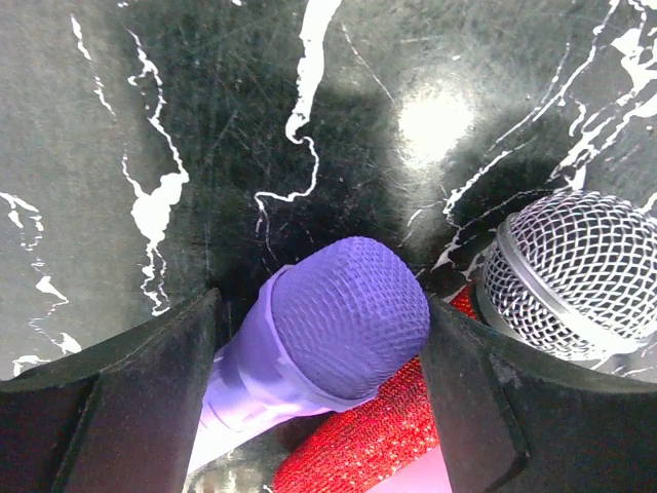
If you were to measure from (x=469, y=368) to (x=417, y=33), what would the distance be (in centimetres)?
8.1

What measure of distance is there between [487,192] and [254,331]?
0.286 ft

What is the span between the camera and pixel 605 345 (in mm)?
111

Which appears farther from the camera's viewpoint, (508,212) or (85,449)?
(508,212)

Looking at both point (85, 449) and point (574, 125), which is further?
point (574, 125)

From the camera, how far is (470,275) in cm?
15.8

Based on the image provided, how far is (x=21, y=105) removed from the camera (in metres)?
0.10

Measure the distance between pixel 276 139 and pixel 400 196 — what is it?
4.4 centimetres

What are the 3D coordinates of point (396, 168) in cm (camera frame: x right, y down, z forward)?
(2.3, -2.5, 12.3)

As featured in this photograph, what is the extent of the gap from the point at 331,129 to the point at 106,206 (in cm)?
7.1

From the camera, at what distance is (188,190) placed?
11.9 centimetres

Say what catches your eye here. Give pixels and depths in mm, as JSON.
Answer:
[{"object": "purple microphone", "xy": [349, 313], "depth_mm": 110}, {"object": "red glitter microphone", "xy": [359, 447], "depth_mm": 173}]

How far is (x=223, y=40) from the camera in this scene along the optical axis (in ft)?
0.31

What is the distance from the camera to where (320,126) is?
0.11 m

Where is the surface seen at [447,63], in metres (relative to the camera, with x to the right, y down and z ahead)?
(0.032, -0.048, 0.103)

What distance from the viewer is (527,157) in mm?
125

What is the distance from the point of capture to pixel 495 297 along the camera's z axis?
0.410 ft
